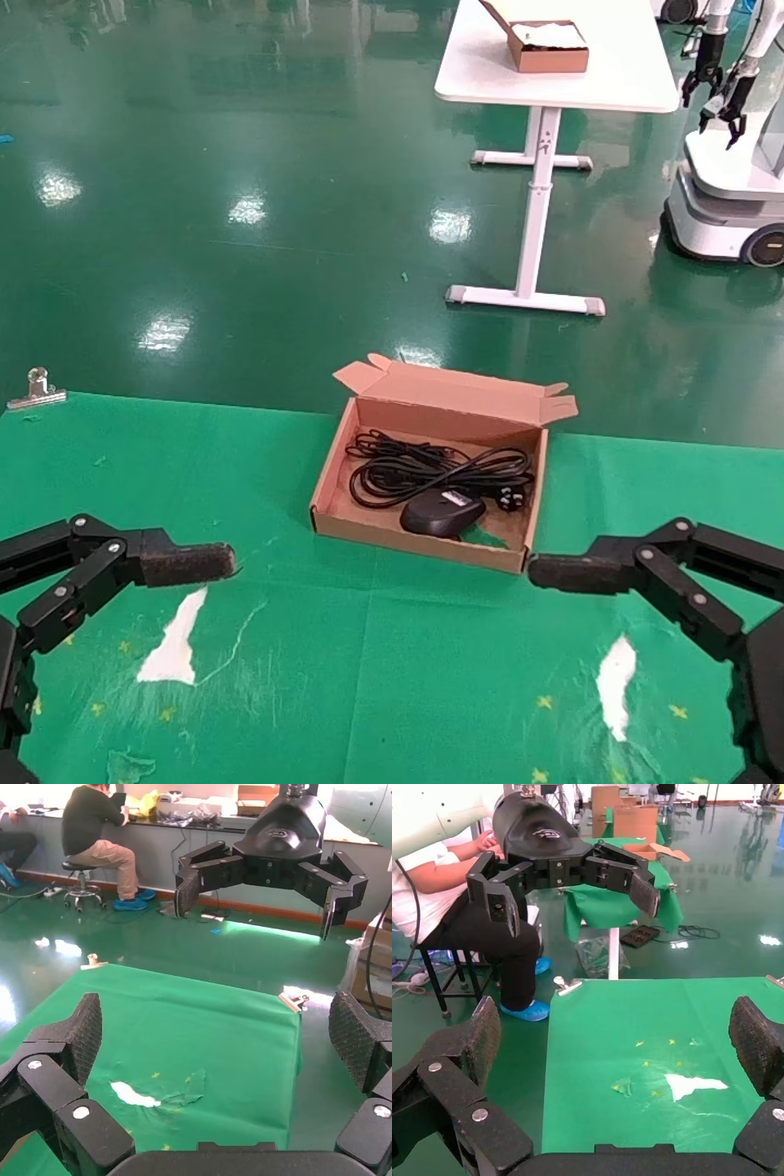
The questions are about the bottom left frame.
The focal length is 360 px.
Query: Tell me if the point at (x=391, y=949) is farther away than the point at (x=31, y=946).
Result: No.
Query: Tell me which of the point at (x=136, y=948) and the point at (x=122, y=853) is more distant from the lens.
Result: The point at (x=122, y=853).
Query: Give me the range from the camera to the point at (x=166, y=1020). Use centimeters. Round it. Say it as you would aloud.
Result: Seventy-nine centimetres.
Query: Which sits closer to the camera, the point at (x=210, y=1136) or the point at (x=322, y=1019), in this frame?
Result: The point at (x=210, y=1136).
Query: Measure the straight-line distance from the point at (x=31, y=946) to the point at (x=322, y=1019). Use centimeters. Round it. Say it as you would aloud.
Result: Two hundred fourteen centimetres.
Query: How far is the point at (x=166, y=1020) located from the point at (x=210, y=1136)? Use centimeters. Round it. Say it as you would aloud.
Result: Thirty centimetres.
